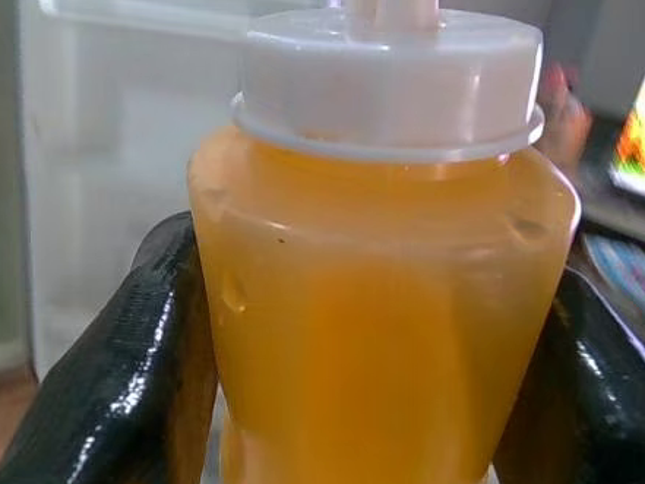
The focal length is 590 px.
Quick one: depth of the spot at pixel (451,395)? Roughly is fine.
around 67 millimeters
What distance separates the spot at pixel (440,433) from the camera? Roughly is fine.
around 70 millimeters
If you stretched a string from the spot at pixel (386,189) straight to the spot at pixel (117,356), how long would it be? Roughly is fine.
around 33 millimeters
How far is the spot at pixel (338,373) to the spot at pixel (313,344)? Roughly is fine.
around 5 millimeters
